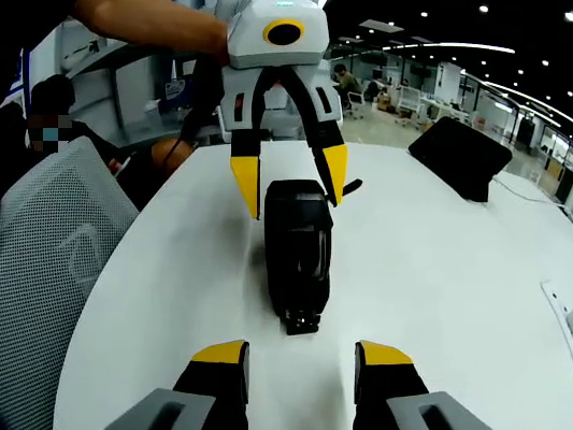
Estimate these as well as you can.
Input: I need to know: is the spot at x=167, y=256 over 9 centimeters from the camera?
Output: Yep.
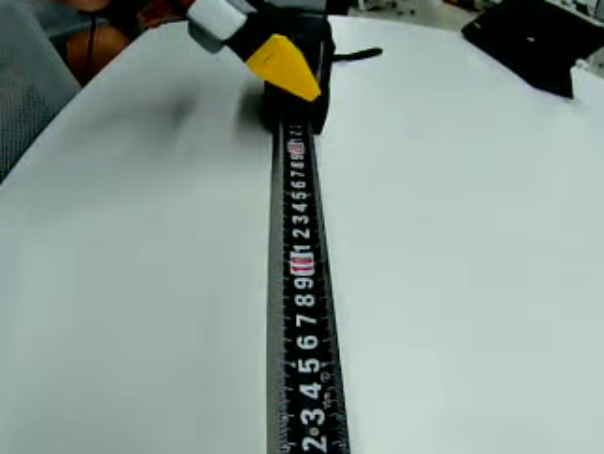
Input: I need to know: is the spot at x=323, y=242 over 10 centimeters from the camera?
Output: Yep.
